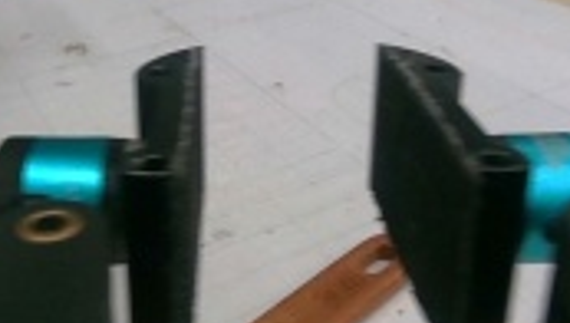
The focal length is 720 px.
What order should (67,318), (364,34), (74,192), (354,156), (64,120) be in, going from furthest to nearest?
(364,34) > (64,120) > (354,156) > (74,192) > (67,318)

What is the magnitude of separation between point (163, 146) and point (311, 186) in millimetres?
272

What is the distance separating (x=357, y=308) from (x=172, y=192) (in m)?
0.204

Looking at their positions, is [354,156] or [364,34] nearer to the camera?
[354,156]

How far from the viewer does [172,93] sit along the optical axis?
0.288ft

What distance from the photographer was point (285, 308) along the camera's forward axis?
26.7cm

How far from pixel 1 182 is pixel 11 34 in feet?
1.598

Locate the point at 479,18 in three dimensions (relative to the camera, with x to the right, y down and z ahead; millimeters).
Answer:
(140, -105, 527)

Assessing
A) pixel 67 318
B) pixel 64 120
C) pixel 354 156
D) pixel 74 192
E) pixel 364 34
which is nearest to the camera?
pixel 67 318

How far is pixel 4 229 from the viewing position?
64mm

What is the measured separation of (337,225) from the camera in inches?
12.71

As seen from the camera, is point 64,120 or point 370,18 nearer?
point 64,120

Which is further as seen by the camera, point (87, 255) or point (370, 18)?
point (370, 18)

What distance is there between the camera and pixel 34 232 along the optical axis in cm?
6.5

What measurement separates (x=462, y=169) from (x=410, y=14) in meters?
0.473

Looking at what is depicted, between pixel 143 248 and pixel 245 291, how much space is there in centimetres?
21.5

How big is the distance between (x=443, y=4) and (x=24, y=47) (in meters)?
0.315

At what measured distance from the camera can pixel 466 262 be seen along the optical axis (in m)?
0.084

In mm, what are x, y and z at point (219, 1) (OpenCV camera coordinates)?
(-54, -129, 568)

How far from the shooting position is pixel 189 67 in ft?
0.309

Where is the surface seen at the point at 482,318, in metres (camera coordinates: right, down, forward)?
(0.022, 0.018, 0.088)

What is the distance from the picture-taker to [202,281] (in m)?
0.293

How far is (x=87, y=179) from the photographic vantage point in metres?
0.077
